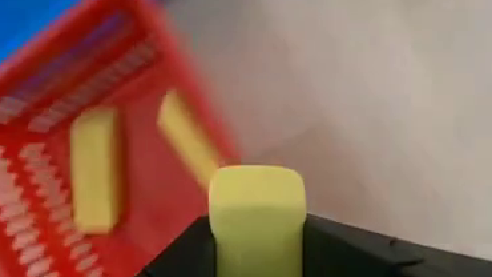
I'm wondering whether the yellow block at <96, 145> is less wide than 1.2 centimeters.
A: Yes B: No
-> B
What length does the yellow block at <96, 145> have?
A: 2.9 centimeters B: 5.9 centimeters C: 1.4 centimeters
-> B
